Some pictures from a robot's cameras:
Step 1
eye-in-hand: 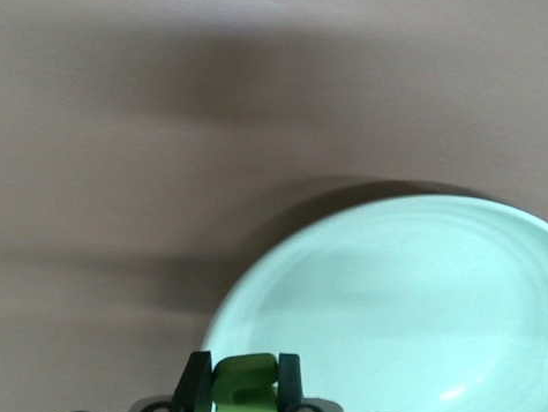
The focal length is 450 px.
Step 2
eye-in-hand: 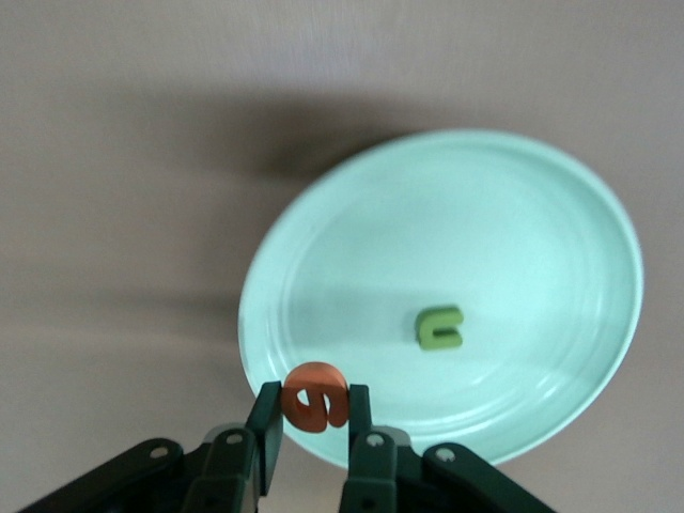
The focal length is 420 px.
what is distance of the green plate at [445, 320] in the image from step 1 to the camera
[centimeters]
22.6
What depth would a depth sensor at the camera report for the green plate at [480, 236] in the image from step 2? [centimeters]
20.7
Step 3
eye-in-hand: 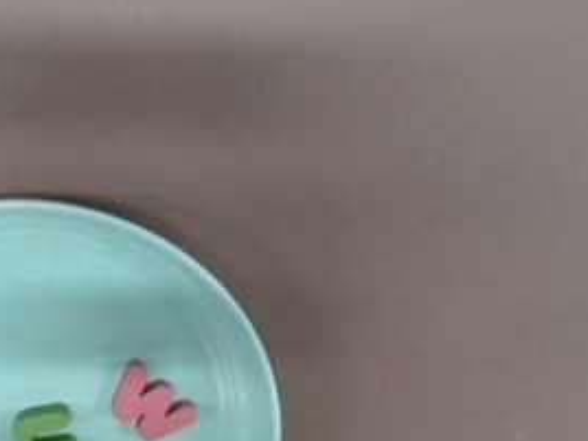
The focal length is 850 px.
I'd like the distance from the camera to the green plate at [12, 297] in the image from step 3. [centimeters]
32.0
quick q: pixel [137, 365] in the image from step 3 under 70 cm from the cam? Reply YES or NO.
YES
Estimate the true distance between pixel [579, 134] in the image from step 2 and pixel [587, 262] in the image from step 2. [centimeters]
6.3
